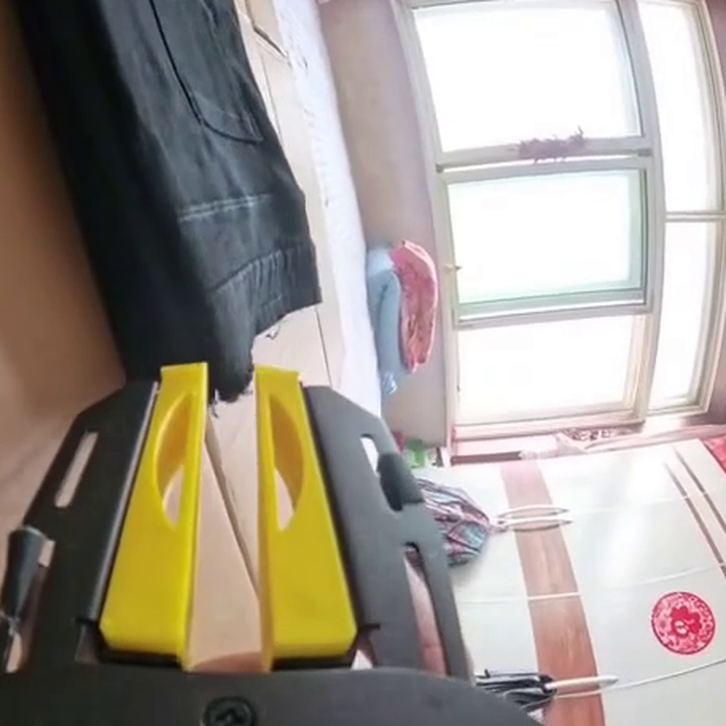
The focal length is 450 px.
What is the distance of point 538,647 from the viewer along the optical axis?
276.9cm

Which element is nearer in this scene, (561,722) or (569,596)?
(561,722)

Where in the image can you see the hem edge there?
[244, 347]

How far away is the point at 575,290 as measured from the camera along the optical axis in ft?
15.898

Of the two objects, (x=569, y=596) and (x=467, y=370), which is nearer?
(x=569, y=596)

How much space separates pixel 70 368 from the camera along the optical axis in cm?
26.7

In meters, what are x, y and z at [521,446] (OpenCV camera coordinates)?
(1.808, 0.895, 4.995)

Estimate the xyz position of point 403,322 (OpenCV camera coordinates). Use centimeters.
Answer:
(32.3, -31.1, 353.1)

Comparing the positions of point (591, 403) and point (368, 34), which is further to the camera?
point (591, 403)

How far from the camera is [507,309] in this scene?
4825 mm

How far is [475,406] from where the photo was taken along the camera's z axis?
5.244 metres

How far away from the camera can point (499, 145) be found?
4.213 meters

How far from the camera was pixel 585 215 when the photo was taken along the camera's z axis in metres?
4.525

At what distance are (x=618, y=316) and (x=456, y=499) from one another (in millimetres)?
2929

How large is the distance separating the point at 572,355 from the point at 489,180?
7.034 ft

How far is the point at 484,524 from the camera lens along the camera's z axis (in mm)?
3557

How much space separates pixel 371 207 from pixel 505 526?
119.38 inches

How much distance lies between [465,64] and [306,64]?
2635 millimetres
